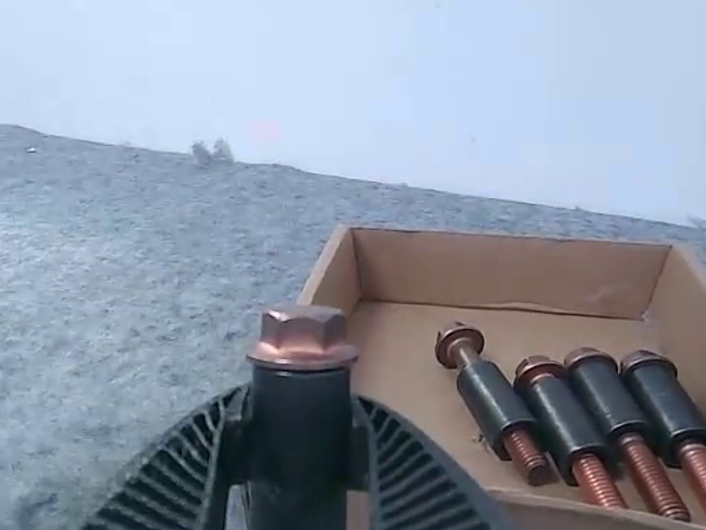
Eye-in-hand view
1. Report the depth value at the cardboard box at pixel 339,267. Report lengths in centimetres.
27cm
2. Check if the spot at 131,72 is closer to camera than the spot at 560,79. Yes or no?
no
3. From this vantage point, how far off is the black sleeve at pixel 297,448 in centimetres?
11cm
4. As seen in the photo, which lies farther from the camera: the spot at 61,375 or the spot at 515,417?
the spot at 61,375
